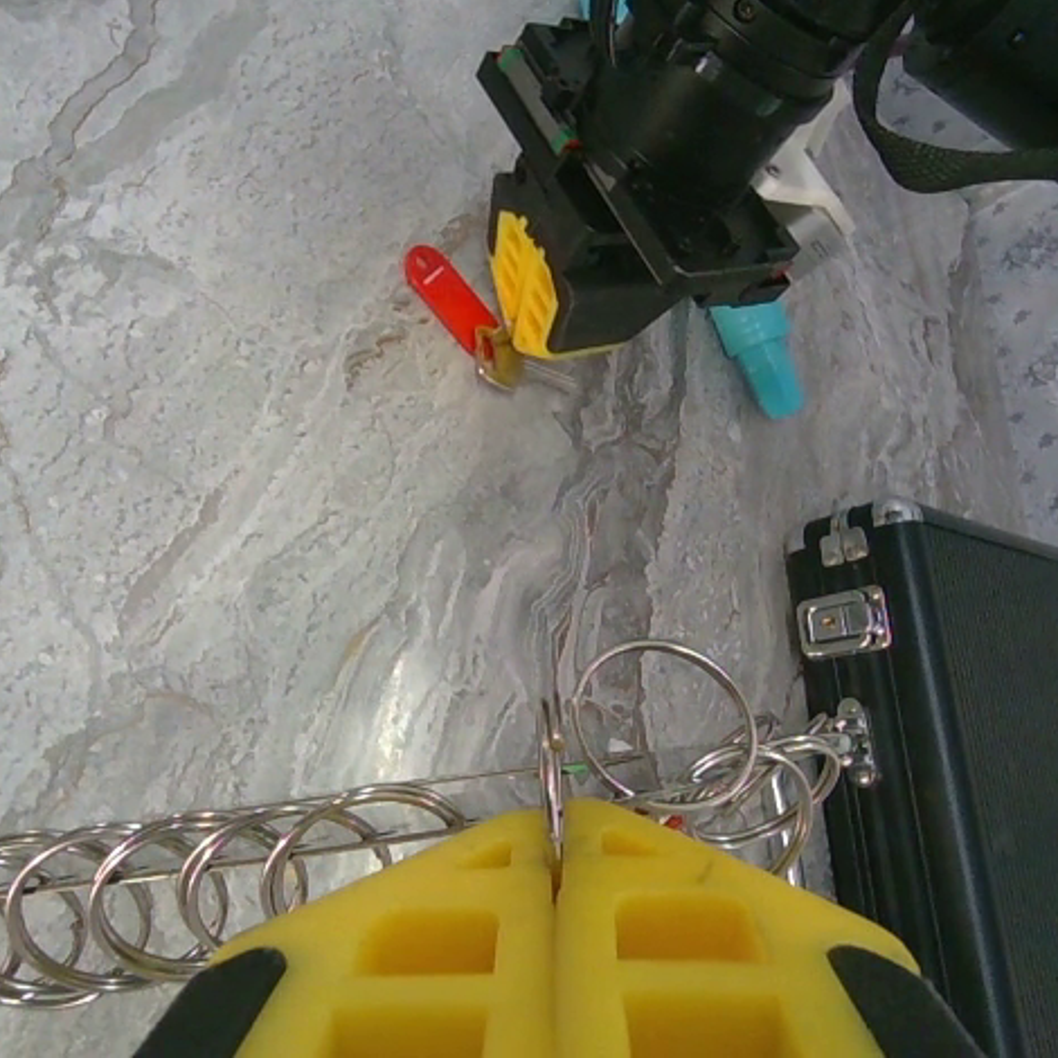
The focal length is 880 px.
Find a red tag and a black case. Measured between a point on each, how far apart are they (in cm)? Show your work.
Red tag: pixel (435, 280), depth ≈ 30.8 cm
Black case: pixel (996, 845), depth ≈ 34.0 cm
Offset across the image ≈ 30.1 cm
Depth offset = 34.0 - 30.8 = 3.2 cm
Distance = sqrt(offset across the image^2 + depth offset^2) = sqrt(30.1^2 + 3.2^2) = 30.3 cm
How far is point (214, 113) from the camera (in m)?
0.279
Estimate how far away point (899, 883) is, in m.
0.344
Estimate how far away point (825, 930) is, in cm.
6.5
